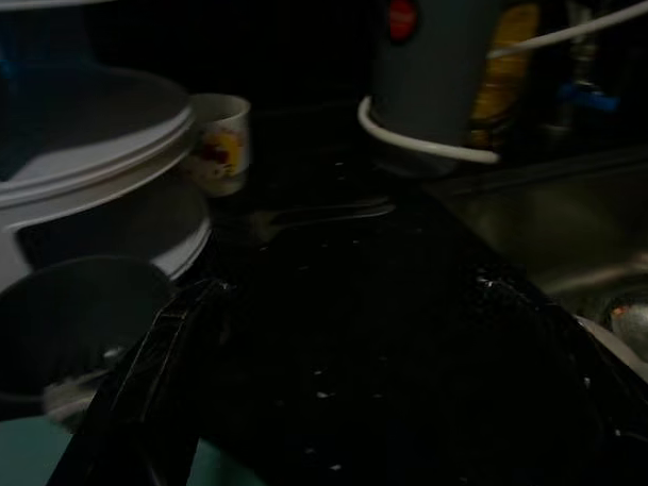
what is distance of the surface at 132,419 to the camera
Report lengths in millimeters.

Around 64 mm.

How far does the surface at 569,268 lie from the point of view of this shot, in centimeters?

Approximately 60.6 cm.

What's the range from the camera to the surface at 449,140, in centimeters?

45.9 cm from the camera.

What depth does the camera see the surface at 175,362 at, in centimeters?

That's 7.5 cm.

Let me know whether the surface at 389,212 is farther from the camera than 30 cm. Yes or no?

yes

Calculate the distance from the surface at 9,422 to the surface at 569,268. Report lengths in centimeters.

About 64.5 cm apart.

